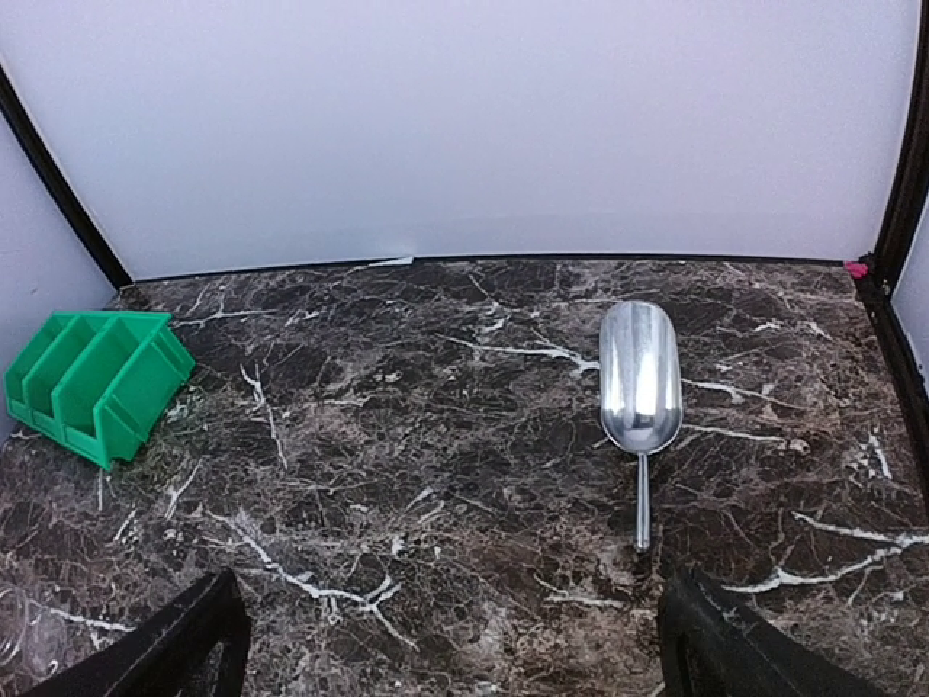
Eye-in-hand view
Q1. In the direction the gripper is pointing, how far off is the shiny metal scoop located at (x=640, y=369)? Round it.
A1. Around 23 centimeters

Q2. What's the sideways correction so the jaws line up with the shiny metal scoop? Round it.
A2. 13 centimeters right

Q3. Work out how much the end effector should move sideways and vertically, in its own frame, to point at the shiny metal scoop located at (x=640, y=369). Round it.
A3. 13 centimeters right, then 6 centimeters down

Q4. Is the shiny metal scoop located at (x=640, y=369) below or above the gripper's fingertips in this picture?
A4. Above

